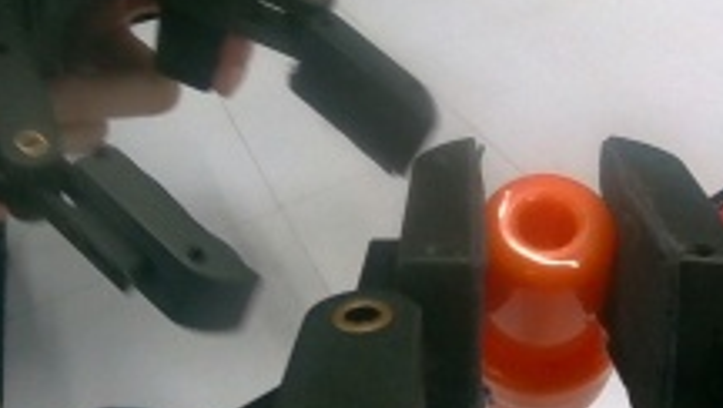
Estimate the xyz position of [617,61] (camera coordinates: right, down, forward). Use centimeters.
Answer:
(12.8, -7.1, 34.7)

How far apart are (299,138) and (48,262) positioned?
0.116 metres

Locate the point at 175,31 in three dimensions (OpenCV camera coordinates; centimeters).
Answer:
(-4.7, -4.5, 19.7)

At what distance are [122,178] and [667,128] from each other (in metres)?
0.234

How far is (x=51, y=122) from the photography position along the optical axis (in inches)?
5.85

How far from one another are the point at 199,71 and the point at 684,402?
0.162 meters

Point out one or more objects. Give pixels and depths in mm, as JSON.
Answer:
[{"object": "orange stamp", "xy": [540, 295], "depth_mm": 89}]

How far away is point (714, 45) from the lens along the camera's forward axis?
0.339 m

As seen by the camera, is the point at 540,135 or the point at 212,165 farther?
the point at 212,165

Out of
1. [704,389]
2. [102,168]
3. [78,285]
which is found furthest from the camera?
[78,285]

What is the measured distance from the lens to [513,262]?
3.49 inches

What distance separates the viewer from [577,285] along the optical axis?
0.088 m

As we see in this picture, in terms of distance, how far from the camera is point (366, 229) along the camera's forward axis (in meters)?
0.289

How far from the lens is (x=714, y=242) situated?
71 mm

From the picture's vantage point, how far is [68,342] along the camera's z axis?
0.911 ft

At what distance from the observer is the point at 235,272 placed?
0.141 m

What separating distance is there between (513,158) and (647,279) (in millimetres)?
232

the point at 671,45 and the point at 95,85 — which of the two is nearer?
the point at 95,85
